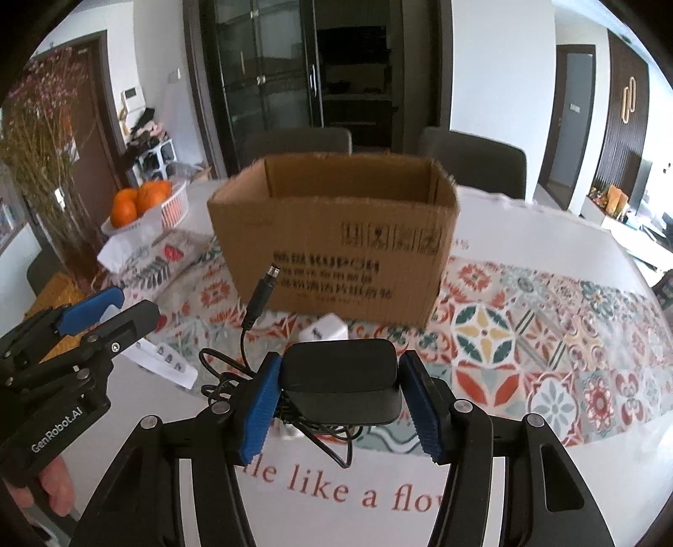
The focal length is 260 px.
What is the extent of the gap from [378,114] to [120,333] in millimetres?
3379

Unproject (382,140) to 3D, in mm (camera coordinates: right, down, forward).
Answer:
(528, -1889, 2863)

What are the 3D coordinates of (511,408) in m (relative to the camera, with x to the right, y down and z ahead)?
(0.180, 0.125, 0.207)

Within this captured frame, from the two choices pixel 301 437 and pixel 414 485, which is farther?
pixel 301 437

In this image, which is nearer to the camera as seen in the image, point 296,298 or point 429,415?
point 429,415

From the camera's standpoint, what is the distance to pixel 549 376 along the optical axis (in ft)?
0.730

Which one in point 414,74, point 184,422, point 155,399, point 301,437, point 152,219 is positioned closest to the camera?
point 184,422

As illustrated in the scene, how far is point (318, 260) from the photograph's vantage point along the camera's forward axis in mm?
241

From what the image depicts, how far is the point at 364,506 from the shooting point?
0.163m

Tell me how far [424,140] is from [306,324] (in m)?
0.693

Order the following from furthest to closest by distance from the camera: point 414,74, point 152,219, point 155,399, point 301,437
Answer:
point 414,74
point 152,219
point 155,399
point 301,437

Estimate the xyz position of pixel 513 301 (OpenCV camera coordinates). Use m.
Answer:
(0.244, 0.017, 0.306)

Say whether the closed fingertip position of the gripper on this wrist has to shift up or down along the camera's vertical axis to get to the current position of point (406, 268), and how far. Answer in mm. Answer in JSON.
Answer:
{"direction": "up", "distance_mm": 55}

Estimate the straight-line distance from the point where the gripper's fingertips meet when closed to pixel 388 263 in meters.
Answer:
0.121

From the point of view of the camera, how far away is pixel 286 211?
0.208m

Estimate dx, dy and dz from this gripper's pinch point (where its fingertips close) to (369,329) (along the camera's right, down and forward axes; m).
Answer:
(0.032, 0.009, 0.166)

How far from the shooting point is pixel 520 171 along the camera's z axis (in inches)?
23.68

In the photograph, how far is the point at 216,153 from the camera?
59.55 inches

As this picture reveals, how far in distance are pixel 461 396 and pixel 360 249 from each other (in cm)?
17.8

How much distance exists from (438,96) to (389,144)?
2036 mm

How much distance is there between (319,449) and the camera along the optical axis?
0.668 ft

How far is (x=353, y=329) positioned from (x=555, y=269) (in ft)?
1.262

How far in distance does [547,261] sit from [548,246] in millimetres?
64

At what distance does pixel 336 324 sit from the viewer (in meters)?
0.249

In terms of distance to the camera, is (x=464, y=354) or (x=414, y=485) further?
(x=464, y=354)

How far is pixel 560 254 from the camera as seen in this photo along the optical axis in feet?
1.238

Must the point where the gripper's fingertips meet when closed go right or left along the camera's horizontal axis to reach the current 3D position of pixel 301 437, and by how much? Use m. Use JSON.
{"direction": "left", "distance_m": 0.037}
